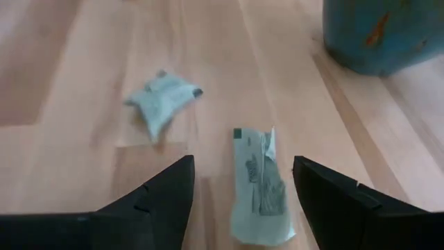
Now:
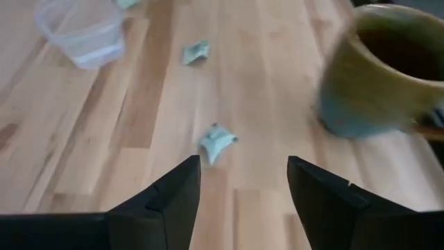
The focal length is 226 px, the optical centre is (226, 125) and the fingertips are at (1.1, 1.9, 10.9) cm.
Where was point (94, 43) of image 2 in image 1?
out of view
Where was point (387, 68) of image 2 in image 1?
out of view
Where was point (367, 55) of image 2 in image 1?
out of view
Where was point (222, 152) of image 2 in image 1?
[178, 113]
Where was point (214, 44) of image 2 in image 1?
out of view
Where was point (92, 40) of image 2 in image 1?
out of view
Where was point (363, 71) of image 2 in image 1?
out of view
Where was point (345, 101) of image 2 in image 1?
out of view
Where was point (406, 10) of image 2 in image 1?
out of view
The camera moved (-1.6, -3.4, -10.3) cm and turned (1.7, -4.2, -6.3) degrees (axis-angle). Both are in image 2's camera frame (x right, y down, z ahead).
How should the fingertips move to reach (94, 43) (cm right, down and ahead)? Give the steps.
Match in image 1: out of view, so can't triangulate
Depth by eye ≈ 26.4 cm
Right of the camera ≈ -15.6 cm
Down from the camera ≈ -9.7 cm
From the fingertips = (right, down, depth) - fingertips = (-15.6, -9.7, 26.4) - (1.1, 1.9, 10.9) = (-16.7, -11.6, 15.5) cm
Between the fingers? no
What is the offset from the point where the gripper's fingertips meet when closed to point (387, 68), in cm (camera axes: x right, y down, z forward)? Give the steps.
Match in image 1: out of view, so can't triangulate
Depth by eye ≈ 16.2 cm
Right of the camera ≈ 11.7 cm
Down from the camera ≈ -4.2 cm
From the fingertips = (right, down, depth) - fingertips = (11.7, -4.2, 16.2) - (1.1, 1.9, 10.9) = (10.6, -6.1, 5.3) cm
Between the fingers? no
